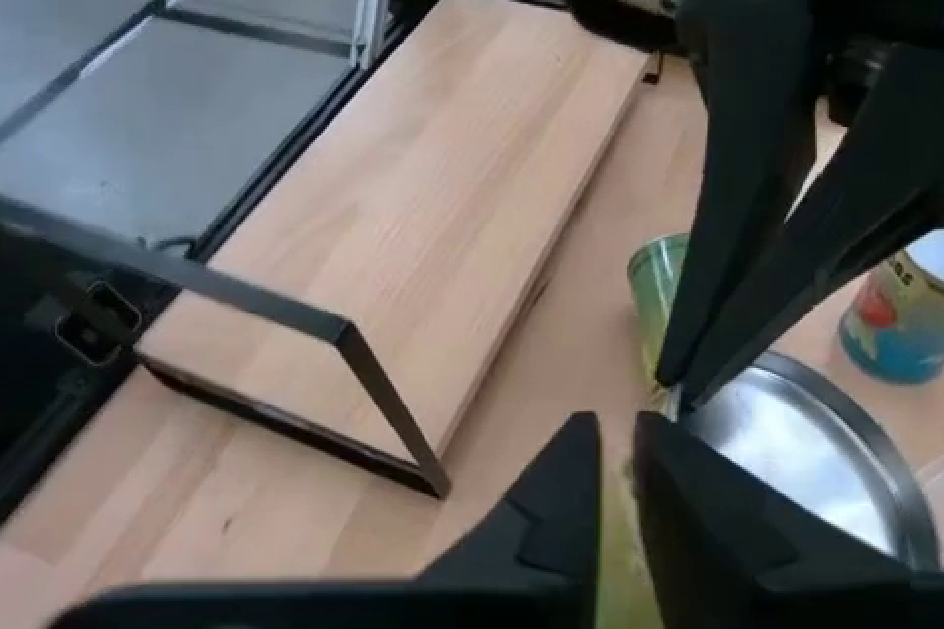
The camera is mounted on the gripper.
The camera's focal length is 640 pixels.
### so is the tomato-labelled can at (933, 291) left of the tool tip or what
no

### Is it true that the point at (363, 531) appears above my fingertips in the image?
no

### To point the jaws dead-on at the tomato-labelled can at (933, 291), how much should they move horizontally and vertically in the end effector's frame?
right by 17.8 cm, down by 3.5 cm

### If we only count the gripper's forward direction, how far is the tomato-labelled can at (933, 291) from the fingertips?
around 21.4 cm

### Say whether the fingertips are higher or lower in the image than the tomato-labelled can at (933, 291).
lower

